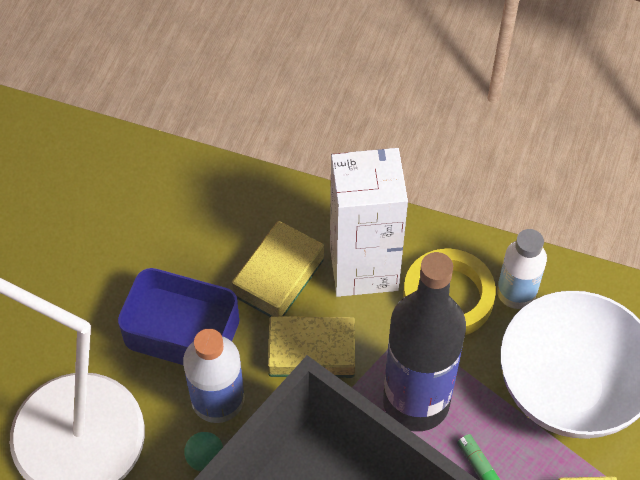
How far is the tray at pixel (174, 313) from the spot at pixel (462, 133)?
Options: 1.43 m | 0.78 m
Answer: 1.43 m
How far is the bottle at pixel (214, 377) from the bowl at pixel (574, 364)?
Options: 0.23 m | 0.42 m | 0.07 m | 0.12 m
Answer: 0.42 m
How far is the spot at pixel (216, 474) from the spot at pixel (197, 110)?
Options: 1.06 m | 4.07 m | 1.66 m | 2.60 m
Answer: 1.66 m
